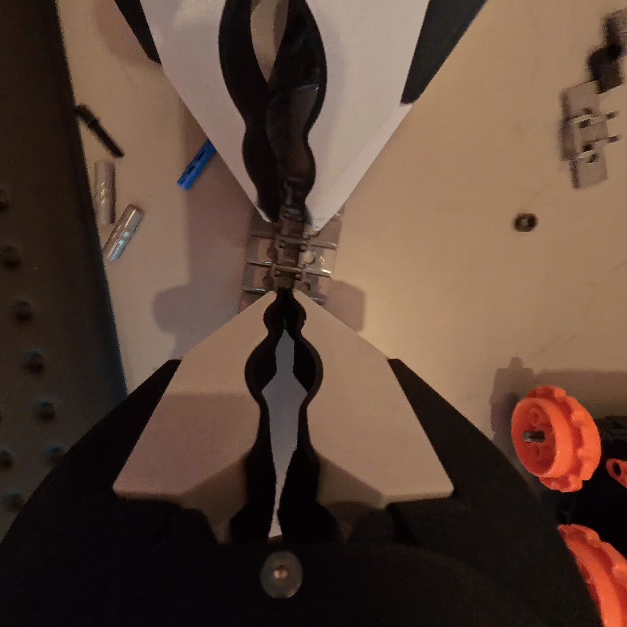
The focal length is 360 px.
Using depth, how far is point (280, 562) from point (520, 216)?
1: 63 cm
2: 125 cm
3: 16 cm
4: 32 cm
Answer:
3
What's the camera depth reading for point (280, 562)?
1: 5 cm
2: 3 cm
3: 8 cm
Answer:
1
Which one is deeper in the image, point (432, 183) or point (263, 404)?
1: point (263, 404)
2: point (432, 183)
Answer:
2
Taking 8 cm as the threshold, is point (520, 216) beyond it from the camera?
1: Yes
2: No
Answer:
1
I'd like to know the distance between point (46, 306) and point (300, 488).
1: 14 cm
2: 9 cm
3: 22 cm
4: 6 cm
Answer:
1
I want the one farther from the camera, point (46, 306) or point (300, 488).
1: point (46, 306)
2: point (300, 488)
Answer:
2
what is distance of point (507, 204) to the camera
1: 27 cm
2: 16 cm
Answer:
2
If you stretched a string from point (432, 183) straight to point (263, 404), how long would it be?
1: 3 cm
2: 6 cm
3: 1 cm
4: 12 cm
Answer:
4
